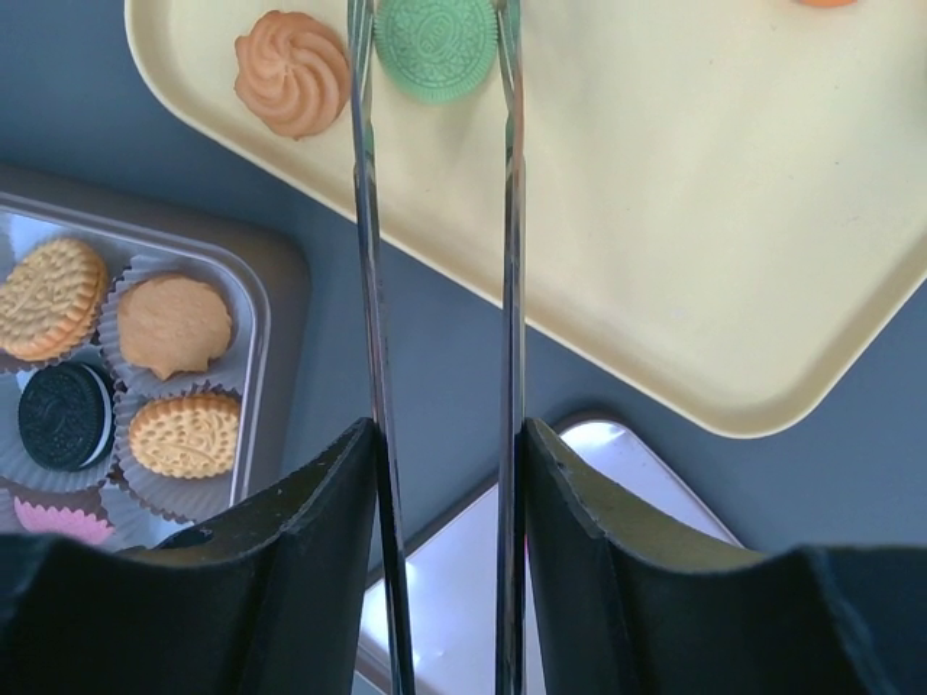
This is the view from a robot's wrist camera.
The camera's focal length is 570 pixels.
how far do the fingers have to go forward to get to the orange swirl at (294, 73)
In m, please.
0.122 m
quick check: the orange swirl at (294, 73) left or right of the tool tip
Left
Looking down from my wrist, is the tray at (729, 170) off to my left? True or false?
False
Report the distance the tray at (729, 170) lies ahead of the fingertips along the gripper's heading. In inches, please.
4.6 in
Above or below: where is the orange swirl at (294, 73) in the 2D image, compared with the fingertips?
Above
